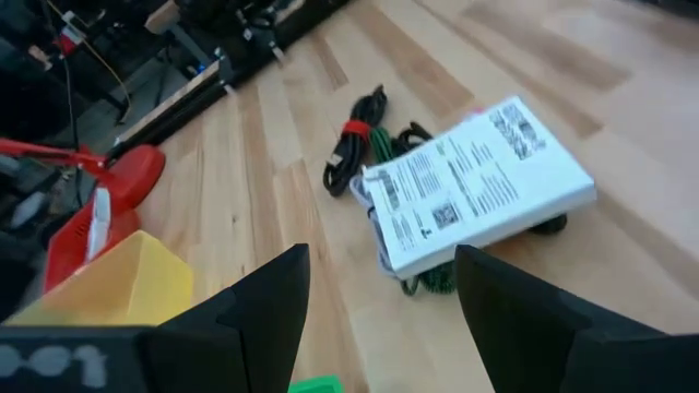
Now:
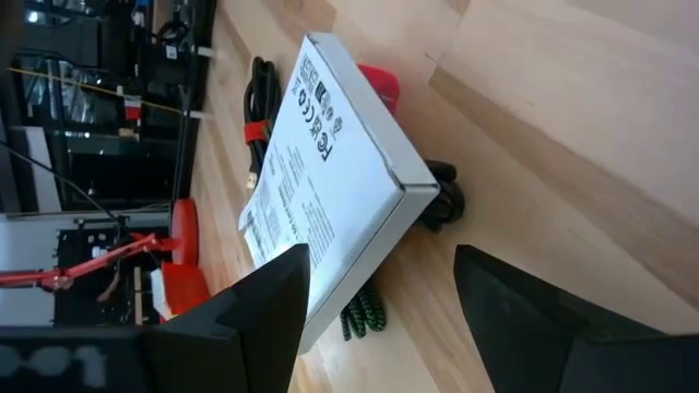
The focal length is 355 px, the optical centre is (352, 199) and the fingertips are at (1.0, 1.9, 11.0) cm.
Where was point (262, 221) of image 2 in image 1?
[408, 178]
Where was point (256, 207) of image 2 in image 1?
[399, 169]
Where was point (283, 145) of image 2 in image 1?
[465, 141]
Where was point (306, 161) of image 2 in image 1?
[496, 154]
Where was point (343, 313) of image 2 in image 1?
[417, 276]
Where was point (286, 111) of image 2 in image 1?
[475, 125]
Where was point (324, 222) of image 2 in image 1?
[508, 188]
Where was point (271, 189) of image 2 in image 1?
[435, 161]
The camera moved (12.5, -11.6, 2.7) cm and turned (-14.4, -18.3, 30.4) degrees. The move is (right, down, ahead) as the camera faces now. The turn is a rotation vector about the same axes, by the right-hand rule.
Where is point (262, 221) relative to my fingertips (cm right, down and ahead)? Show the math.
Same point in image 1: (408, 178)
Lens distortion: small
Without the rotation = (408, 178) rotated by (14.4, 18.3, -30.4) degrees = (489, 18)
Parallax in x = 489 - 262 = 227 px
Pixels from centre = 489 - 352 = 137 px
Depth = (focal length * move right - pixels from centre * move ahead) / parallax = (355 * 12.5 - 137 * 2.7) / 227 = (4437.5 - 369.9) / 227 = 4067.6 / 227 = 17.9 cm
Right of the camera = (x - centre x) * depth / focal length = (262 - 352) * 17.9 / 355 = -4.5 cm
Down from the camera = (y - centre y) * depth / focal length = (221 - 199) * 17.9 / 355 = 1.1 cm
Offset = (right, down, depth) - fingertips = (-4.5, 1.1, 17.9) - (1.0, 1.9, 11.0) = (-5.5, -0.8, 6.9) cm
Between the fingers? no
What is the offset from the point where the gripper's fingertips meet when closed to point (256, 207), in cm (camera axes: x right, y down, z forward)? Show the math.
Same point in image 1: (399, 169)
Lens distortion: small
Without the rotation = (399, 169) rotated by (14.4, 18.3, -30.4) degrees = (474, 15)
Parallax in x = 474 - 256 = 218 px
Pixels from centre = 474 - 352 = 122 px
Depth = (focal length * move right - pixels from centre * move ahead) / parallax = (355 * 12.5 - 122 * 2.7) / 218 = (4437.5 - 329.4) / 218 = 4108.1 / 218 = 18.8 cm
Right of the camera = (x - centre x) * depth / focal length = (256 - 352) * 18.8 / 355 = -5.1 cm
Down from the camera = (y - centre y) * depth / focal length = (207 - 199) * 18.8 / 355 = 0.4 cm
Offset = (right, down, depth) - fingertips = (-5.1, 0.4, 18.8) - (1.0, 1.9, 11.0) = (-6.1, -1.5, 7.8) cm
Between the fingers? no
